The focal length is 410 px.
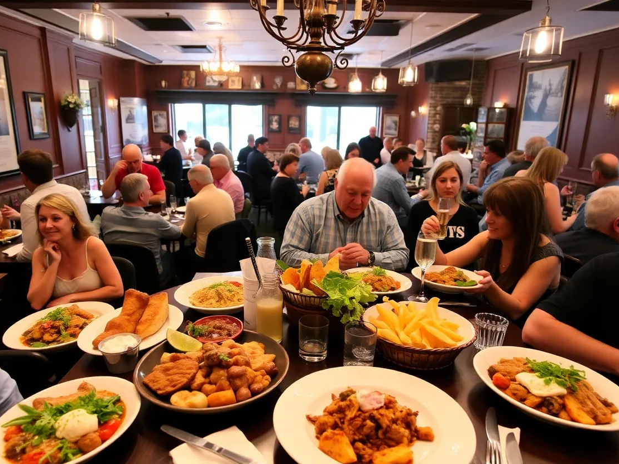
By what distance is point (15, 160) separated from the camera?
223 inches

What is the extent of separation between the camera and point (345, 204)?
7.96 feet

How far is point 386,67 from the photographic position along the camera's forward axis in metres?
11.4

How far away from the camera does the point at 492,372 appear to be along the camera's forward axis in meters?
1.22

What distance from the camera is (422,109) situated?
10.7m

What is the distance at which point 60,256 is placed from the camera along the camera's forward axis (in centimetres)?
211

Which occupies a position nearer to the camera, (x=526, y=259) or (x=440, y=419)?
(x=440, y=419)

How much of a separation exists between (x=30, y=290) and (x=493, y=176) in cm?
535

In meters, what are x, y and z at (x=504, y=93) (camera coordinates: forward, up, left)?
(8.84, 2.97, -4.20)

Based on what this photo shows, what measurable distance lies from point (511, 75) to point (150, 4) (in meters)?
7.19

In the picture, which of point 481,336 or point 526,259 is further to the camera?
point 526,259

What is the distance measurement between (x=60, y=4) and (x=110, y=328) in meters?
4.98

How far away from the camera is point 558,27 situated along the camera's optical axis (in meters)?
3.04

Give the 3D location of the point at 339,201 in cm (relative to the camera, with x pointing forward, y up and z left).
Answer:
(248, 19, -18)

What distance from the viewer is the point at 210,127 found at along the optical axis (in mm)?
12254

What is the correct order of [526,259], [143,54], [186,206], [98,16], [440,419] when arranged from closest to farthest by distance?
[440,419], [526,259], [98,16], [186,206], [143,54]

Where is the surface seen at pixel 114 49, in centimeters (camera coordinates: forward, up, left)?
(834, 377, 402)

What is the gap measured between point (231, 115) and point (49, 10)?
22.1 feet

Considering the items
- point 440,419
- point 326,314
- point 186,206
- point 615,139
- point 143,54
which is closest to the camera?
point 440,419

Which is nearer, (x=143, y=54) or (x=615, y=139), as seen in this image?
(x=615, y=139)

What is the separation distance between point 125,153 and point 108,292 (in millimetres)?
3254

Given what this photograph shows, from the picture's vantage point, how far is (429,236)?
1.76 m

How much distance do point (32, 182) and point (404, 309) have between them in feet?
10.3
